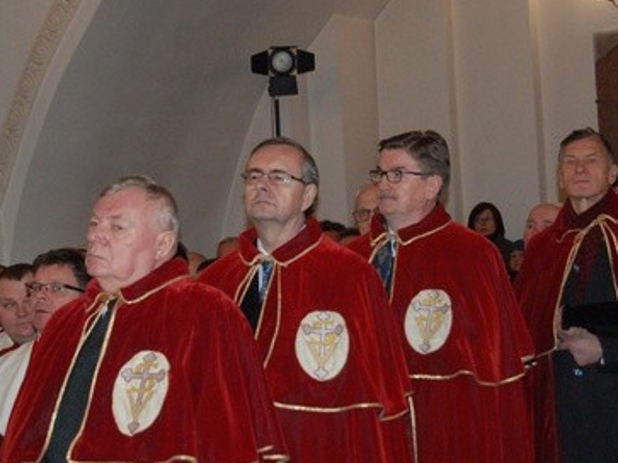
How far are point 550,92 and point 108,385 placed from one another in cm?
871

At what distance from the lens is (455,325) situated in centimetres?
477

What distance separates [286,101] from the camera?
11.7 meters

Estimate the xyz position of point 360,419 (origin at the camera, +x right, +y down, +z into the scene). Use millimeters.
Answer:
(155, 569, 4288)

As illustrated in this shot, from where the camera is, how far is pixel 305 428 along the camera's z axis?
431 cm

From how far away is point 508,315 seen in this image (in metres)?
4.79

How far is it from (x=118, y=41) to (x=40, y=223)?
4.71 feet

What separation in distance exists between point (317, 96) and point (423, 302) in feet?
23.1

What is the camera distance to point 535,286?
5.38 m

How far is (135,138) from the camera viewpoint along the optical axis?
10.8 m

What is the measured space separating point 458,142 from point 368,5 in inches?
53.8

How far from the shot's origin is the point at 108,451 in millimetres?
3565

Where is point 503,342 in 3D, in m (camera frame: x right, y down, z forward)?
(0.65, 0.37, 4.74)

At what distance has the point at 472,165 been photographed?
1197 centimetres

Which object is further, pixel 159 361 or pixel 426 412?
pixel 426 412

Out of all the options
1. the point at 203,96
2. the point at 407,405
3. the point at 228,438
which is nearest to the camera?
the point at 228,438

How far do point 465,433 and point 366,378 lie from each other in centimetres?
60

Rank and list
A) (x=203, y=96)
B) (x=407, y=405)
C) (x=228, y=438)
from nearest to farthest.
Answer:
(x=228, y=438)
(x=407, y=405)
(x=203, y=96)

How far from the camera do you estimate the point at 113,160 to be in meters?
10.7

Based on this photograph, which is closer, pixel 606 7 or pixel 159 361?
pixel 159 361

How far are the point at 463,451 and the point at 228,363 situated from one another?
135 centimetres

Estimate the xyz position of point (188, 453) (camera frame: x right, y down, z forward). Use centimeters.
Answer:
(-30, 56, 355)

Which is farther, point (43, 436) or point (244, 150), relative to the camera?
point (244, 150)
